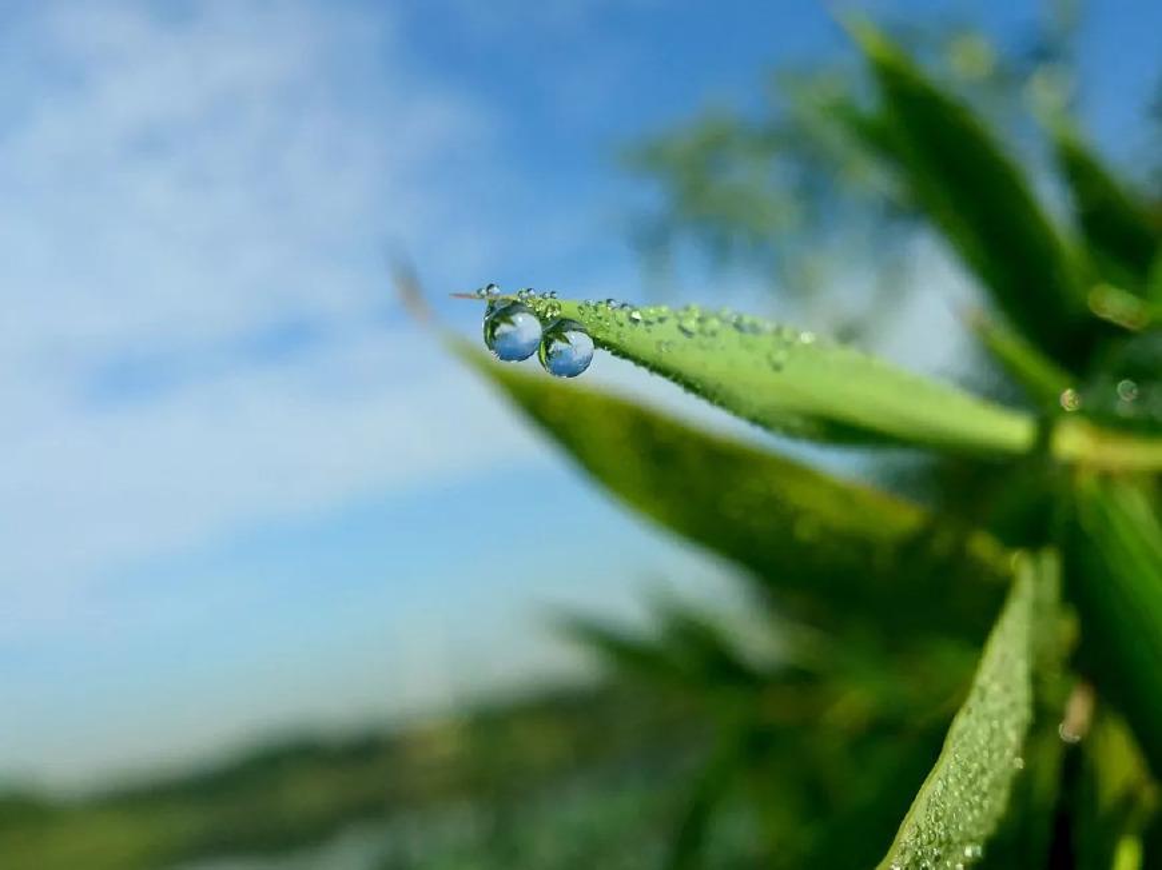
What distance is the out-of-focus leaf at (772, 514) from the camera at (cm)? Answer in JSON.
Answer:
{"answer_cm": 14.3}
